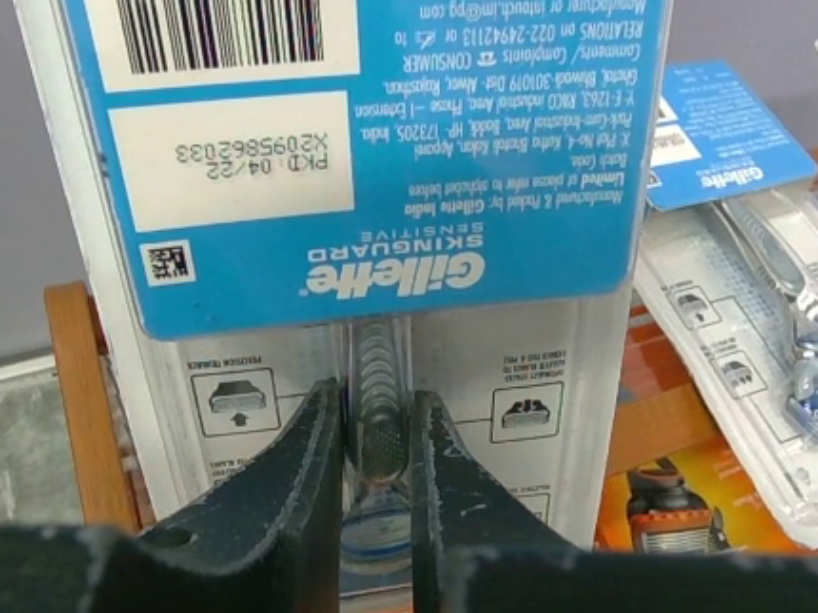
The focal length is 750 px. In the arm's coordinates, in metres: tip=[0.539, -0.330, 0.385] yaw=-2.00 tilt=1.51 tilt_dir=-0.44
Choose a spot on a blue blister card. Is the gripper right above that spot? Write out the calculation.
Blue blister card: pixel (370, 73)
Where the gripper would land: (386, 405)
Error right in the picture ≈ -0.013 m
Error up in the picture ≈ 0.015 m
Picture right, in the arm's axes = (cos(yaw), sin(yaw)) = (cos(-2.00), sin(-2.00)) = (-0.416, -0.909)
Picture up, in the arm's axes = (-sin(yaw), cos(yaw)) = (0.909, -0.416)
Move = error right × picture right + error up × picture up = -0.013 × (-0.416, -0.909) + 0.015 × (0.909, -0.416) = (0.019, 0.006) m
Target = tip + move = (0.539, -0.330) + (0.019, 0.006) = (0.558, -0.324) m
Length of the move = √(0.019² + 0.006²) = 0.01992 m
Lined up (within 0.02 m)? 0.01992 < 0.02, so yes
